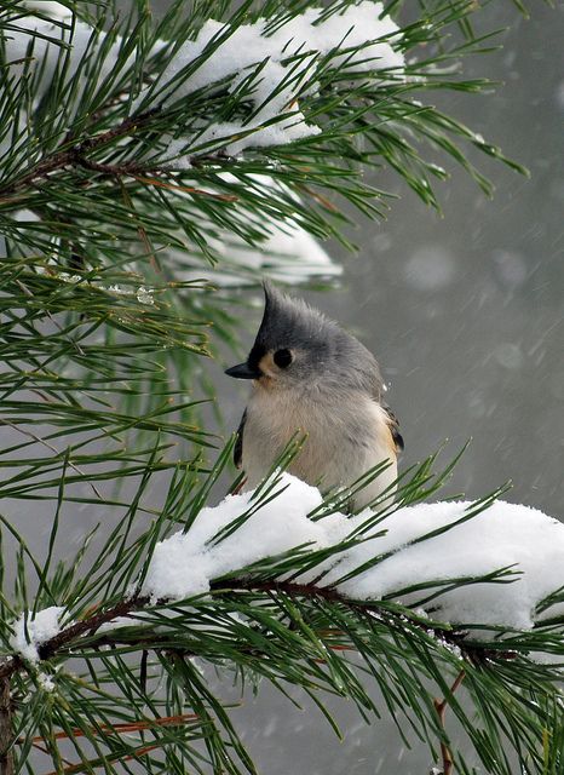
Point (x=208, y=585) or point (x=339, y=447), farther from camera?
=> Point (x=339, y=447) is deeper.
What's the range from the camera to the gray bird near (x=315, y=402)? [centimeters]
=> About 61.5cm from the camera.
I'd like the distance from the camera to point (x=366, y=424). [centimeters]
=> Around 60.0cm.
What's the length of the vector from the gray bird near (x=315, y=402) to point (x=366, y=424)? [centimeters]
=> ~2.6cm
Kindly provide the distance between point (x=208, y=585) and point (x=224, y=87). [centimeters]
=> Roughly 15.0cm.
